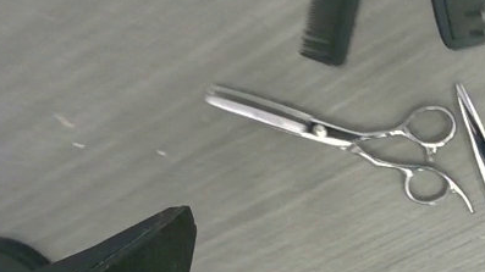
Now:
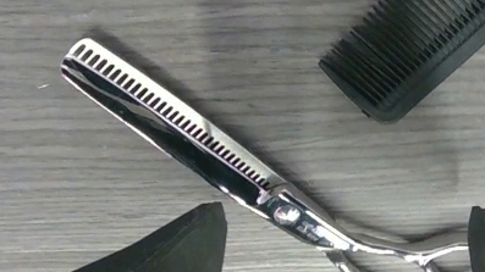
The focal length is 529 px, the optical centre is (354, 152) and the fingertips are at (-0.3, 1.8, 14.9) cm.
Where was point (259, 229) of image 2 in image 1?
[319, 155]
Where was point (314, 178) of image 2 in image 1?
[330, 112]
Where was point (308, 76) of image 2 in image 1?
[299, 62]
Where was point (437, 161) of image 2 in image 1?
[380, 75]
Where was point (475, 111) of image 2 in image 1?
[379, 40]
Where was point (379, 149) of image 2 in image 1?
[349, 82]
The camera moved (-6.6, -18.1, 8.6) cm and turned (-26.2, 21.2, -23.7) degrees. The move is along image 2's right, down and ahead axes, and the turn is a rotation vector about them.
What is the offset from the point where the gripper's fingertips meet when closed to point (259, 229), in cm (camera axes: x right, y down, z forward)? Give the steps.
In image 1: (319, 155)
Lens distortion: small
Corrected for the turn = (319, 155) rotated by (26.2, -21.2, 23.7) degrees = (153, -180)
Parallax in y = -180 - 229 = -409 px
Pixels from centre = -180 - 152 = -332 px
Depth = (focal length * move down - pixels from centre * move ahead) / parallax = (529 * (-18.1) - (-332) * 8.6) / (-409) = (-9574.9 - (-2855.2)) / (-409) = -6719.7 / (-409) = 16.4 cm
Right of the camera = (x - centre x) * depth / focal length = (259 - 354) * 16.4 / 529 = -2.9 cm
Down from the camera = (y - centre y) * depth / focal length = (229 - 152) * 16.4 / 529 = 2.4 cm
Offset = (right, down, depth) - fingertips = (-2.9, 2.4, 16.4) - (-0.3, 1.8, 14.9) = (-2.6, 0.6, 1.5) cm
Between the fingers? maybe
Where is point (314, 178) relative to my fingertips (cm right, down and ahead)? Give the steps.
In image 1: (330, 112)
Lens distortion: small
Corrected for the turn = (330, 112) rotated by (26.2, -21.2, 23.7) degrees = (185, -229)
Parallax in y = -229 - 178 = -407 px
Pixels from centre = -229 - 152 = -381 px
Depth = (focal length * move down - pixels from centre * move ahead) / parallax = (529 * (-18.1) - (-381) * 8.6) / (-407) = (-9574.9 - (-3276.6)) / (-407) = -6298.3 / (-407) = 15.5 cm
Right of the camera = (x - centre x) * depth / focal length = (314 - 354) * 15.5 / 529 = -1.2 cm
Down from the camera = (y - centre y) * depth / focal length = (178 - 152) * 15.5 / 529 = 0.8 cm
Offset = (right, down, depth) - fingertips = (-1.2, 0.8, 15.5) - (-0.3, 1.8, 14.9) = (-0.9, -1.0, 0.6) cm
Between the fingers? maybe
